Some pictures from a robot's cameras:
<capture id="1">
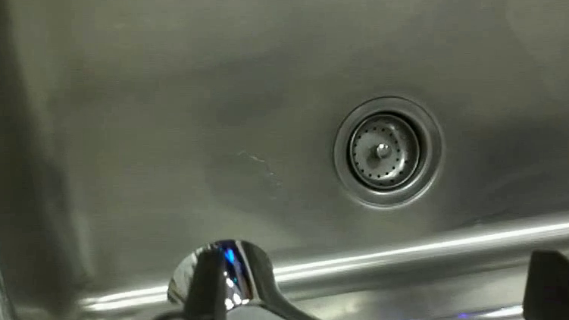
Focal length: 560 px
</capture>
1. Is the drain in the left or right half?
Right
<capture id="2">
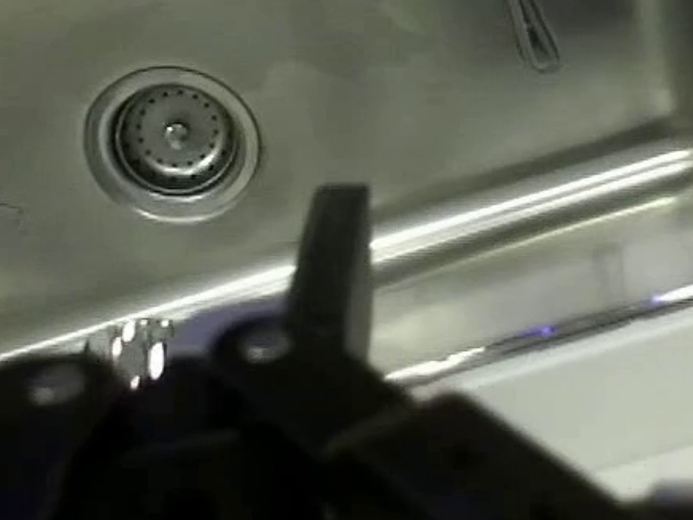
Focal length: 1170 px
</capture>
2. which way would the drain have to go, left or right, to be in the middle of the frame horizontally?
Right
